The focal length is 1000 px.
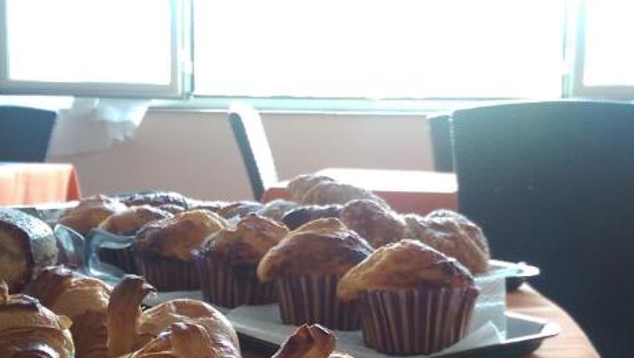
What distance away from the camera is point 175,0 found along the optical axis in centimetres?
467

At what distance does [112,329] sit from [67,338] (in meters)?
0.04

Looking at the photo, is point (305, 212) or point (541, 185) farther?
point (541, 185)

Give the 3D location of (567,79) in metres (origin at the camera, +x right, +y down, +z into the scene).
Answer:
(1.07, -0.42, 4.31)

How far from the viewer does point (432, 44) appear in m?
4.58

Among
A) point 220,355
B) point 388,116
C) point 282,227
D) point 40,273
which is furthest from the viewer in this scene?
point 388,116

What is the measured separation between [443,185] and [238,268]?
204cm

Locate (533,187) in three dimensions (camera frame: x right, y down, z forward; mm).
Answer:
(477, 20, 2205)

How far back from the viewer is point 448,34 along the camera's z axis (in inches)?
179

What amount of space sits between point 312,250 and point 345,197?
1.27 ft

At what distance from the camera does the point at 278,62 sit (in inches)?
188

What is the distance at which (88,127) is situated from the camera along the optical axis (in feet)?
15.3

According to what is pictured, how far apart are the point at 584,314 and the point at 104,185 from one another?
305 centimetres

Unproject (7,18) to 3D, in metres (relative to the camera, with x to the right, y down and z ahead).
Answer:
(-1.48, -0.76, 4.86)

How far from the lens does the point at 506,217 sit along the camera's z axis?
2237 millimetres

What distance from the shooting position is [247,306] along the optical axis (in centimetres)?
86

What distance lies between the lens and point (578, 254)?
7.25ft

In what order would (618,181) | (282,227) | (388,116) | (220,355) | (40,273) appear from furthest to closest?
1. (388,116)
2. (618,181)
3. (282,227)
4. (40,273)
5. (220,355)

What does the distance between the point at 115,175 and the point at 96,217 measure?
3714 millimetres

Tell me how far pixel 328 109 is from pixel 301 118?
15 cm

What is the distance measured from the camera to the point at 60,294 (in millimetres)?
568

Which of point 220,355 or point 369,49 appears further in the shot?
point 369,49
